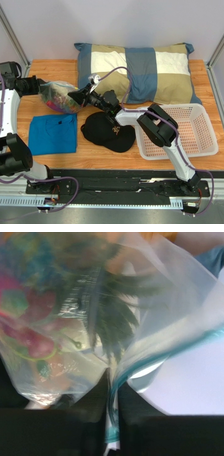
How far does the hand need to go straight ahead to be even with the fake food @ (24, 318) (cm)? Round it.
Approximately 8 cm.
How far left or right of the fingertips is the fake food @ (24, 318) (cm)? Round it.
It's 10 cm to the left.
